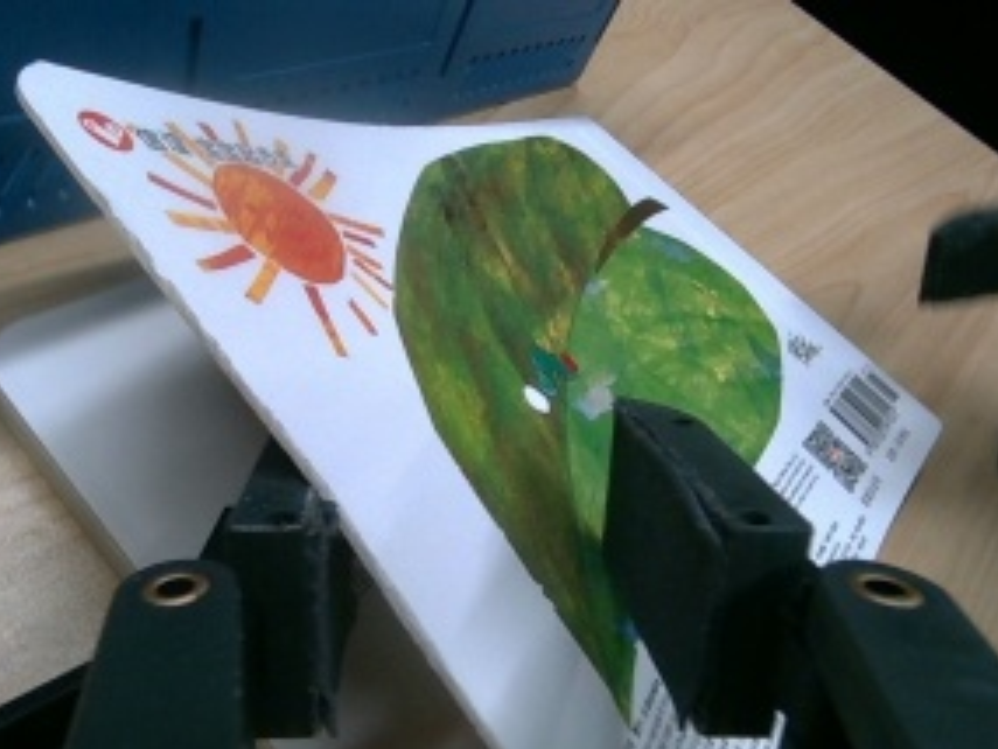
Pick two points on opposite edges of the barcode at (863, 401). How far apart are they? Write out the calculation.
Physical size ≈ 1.7 cm
Edge pixels: (843, 381), (888, 426)
Apparent size = √((888 - 843)² + (426 - 381)²) = 64 px
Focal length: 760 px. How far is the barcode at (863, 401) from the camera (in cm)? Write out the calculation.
Distance = focal length × physical size / apparent size = 760 × 1.7 / 64 = 20.2 cm
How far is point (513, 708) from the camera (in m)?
0.08
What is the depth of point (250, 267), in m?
0.09
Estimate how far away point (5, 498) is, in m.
0.12
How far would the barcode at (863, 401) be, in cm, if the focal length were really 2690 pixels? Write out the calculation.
Distance = focal length × physical size / apparent size = 2690 × 1.7 / 64 = 71.5 cm
